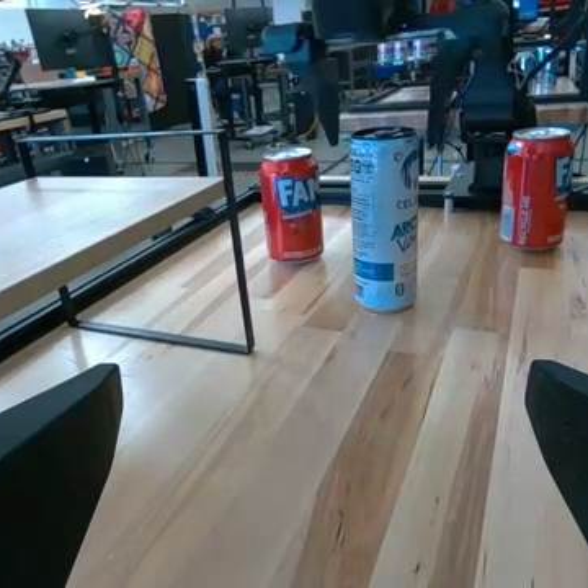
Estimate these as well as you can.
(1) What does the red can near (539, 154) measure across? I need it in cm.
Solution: 6.4 centimetres.
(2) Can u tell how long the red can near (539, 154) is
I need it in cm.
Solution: 12.5 centimetres.
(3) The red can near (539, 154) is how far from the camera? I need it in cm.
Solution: 53.2 centimetres.
